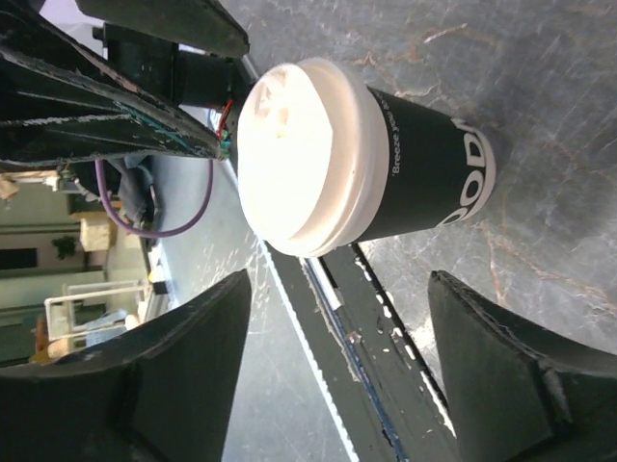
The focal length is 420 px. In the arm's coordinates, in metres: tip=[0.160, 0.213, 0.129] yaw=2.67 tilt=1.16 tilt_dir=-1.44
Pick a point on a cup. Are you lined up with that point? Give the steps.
Cup: at (363, 168)
Going straight down, the gripper lands at: (523, 259)
Gap right in the picture ≈ -0.003 m
Gap up in the picture ≈ 0.040 m
Picture right, in the arm's axes = (cos(yaw), sin(yaw)) = (cos(2.67), sin(2.67)) = (-0.891, 0.454)
Picture up, in the arm's axes = (-sin(yaw), cos(yaw)) = (-0.454, -0.891)
Move = gap right × picture right + gap up × picture up = -0.003 × (-0.891, 0.454) + 0.040 × (-0.454, -0.891) = (-0.015, -0.037) m
Goal = tip + move = (0.160, 0.213) + (-0.015, -0.037) = (0.145, 0.176) m
Distance to move = √((-0.015)² + (-0.037)²) = 0.040 m
Lined up (within 0.02 m)? 0.040 ≥ 0.02, so no
